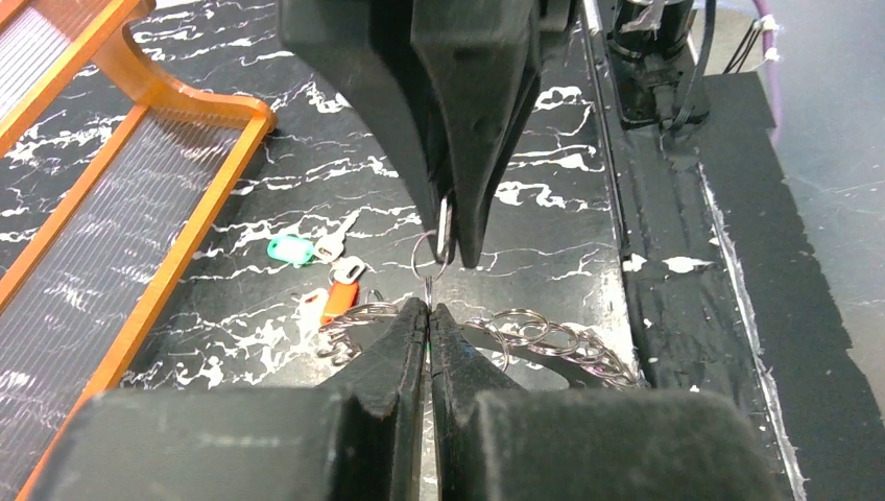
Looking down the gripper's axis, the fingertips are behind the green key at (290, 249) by 172 mm.
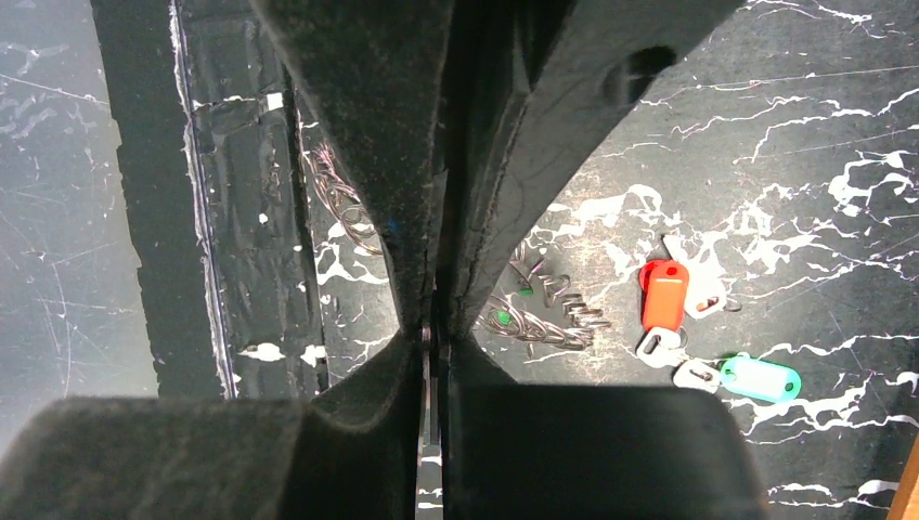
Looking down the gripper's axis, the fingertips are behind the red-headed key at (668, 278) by 83 mm.
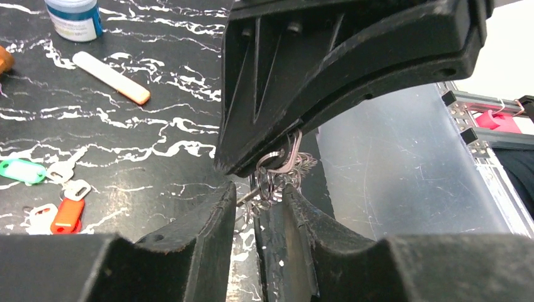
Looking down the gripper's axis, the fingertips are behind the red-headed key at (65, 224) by 43 mm.
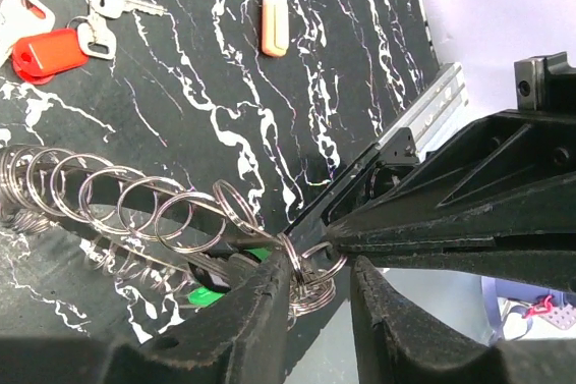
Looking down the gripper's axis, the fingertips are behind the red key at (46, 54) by 149 mm.
